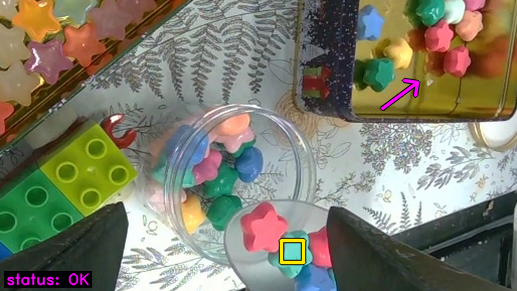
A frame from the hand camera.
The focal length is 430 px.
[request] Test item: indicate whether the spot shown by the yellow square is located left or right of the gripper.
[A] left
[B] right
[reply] [B] right
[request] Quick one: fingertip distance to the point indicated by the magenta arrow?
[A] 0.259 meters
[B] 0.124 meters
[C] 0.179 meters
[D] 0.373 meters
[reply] [A] 0.259 meters
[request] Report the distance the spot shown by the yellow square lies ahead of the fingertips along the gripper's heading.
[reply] 0.014 meters
